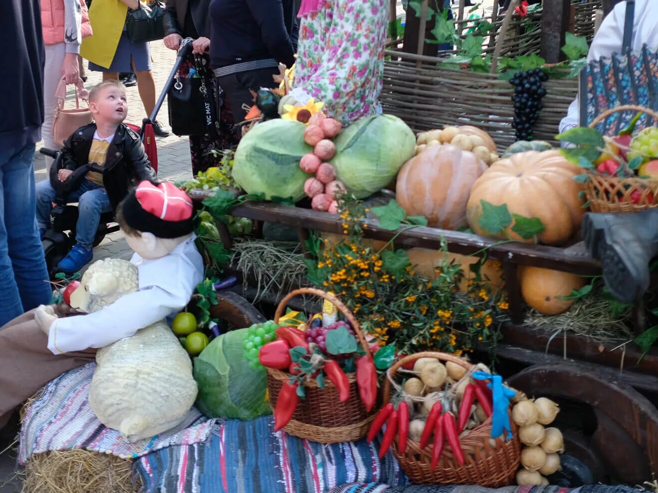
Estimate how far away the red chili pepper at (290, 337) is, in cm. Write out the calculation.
Endpoints: (277, 336), (306, 338)
True size ≈ 9.2 cm
Size in pixels = sqrt((306 - 277)^2 + (338 - 336)^2) = 29 px
Focal length ≈ 820 px
Distance = focal length * true size / size in pixels = 820 * 9.2 / 29 = 260.1 cm
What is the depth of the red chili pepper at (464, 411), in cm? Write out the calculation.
Endpoints: (472, 383), (458, 434)
True size ≈ 15.4 cm
Size in pixels = sqrt((472 - 458)^2 + (434 - 383)^2) = 53 px
Distance = focal length * true size / size in pixels = 820 * 15.4 / 53 = 238.3 cm
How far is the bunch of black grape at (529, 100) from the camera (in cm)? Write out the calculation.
Endpoints: (526, 70), (531, 140)
True size ≈ 30.4 cm
Size in pixels = sqrt((531 - 526)^2 + (140 - 70)^2) = 70 px
Distance = focal length * true size / size in pixels = 820 * 30.4 / 70 = 356.1 cm
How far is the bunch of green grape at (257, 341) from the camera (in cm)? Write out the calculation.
Endpoints: (272, 320), (250, 366)
True size ≈ 17.7 cm
Size in pixels = sqrt((272 - 250)^2 + (366 - 320)^2) = 51 px
Distance = focal length * true size / size in pixels = 820 * 17.7 / 51 = 284.6 cm
